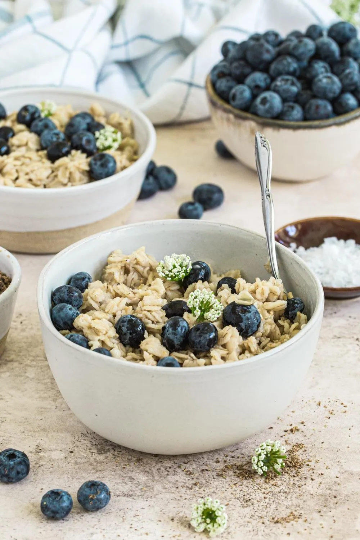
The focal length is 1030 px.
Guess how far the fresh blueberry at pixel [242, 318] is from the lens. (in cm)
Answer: 50.2 cm
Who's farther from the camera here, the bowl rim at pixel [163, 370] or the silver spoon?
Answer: the silver spoon
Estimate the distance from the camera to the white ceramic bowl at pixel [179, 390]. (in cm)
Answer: 46.4 cm
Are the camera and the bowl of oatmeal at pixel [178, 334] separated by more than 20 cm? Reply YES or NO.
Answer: YES
